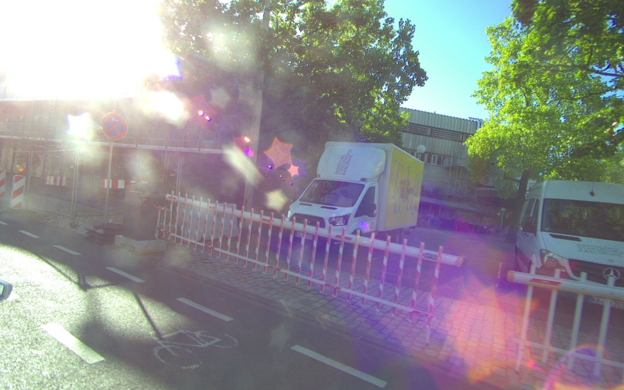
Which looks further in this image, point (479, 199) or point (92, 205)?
point (479, 199)

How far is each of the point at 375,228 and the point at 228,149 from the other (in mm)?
10383

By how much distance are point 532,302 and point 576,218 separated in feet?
7.95

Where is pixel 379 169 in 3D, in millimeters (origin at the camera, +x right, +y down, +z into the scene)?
(1871, -943, 9151)

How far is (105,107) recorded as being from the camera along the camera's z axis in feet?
71.5

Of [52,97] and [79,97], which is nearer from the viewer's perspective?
[79,97]

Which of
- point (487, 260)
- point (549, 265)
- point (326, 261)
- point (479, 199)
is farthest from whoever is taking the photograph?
point (479, 199)

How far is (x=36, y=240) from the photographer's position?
682 cm

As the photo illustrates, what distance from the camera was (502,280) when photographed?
8.24 m

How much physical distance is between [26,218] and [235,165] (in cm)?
721

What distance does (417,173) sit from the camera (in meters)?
12.4

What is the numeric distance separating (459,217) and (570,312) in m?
33.2

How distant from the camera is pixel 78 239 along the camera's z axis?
761cm

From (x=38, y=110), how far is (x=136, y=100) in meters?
13.2

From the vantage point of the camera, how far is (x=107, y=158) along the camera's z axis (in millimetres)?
21539

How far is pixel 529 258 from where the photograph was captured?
7128 mm

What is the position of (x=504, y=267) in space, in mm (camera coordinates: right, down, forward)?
(6186, 1999, 10365)

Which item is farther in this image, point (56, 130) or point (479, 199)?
point (479, 199)

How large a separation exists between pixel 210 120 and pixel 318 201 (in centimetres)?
825

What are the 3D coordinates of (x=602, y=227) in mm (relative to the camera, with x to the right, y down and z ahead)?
(6360, 494, 7052)

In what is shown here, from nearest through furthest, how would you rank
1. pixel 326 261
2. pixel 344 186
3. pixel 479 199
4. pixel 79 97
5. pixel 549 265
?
pixel 549 265
pixel 326 261
pixel 344 186
pixel 79 97
pixel 479 199

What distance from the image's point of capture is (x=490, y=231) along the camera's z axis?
35845 mm

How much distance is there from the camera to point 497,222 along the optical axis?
41.6m
